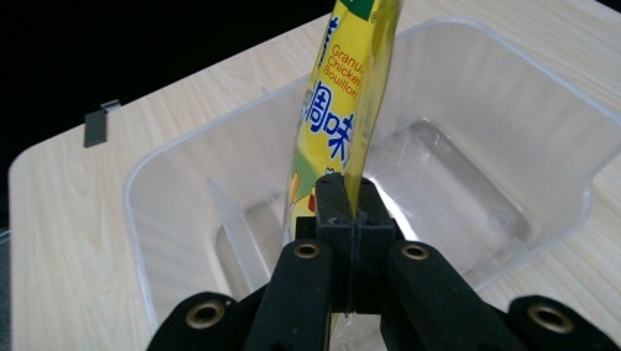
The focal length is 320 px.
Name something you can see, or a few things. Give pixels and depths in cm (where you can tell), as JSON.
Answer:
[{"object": "bin", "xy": [514, 146], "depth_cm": 21.6}, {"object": "pouch", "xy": [344, 95]}]

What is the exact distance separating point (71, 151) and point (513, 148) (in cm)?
38.6

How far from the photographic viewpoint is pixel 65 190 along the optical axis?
287mm

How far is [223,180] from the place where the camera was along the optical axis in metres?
0.221

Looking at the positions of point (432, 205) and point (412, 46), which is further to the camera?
point (432, 205)

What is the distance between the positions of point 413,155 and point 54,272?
0.300 m

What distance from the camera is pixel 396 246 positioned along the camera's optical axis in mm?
73

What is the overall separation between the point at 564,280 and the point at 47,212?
15.86 inches

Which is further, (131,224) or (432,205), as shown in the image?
(432,205)

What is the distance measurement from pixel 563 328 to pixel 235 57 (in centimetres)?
35.9

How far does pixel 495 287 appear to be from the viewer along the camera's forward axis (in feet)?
0.679

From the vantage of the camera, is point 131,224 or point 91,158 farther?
point 91,158

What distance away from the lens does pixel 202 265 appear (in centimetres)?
22.9

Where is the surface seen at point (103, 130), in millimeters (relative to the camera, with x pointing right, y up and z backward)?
(-207, 45, -317)

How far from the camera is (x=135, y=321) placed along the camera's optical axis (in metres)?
0.223

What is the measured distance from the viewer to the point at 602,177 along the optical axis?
235 mm

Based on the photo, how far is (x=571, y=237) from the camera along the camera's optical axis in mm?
217

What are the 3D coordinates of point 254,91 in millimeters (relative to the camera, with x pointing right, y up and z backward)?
(-57, 85, -321)
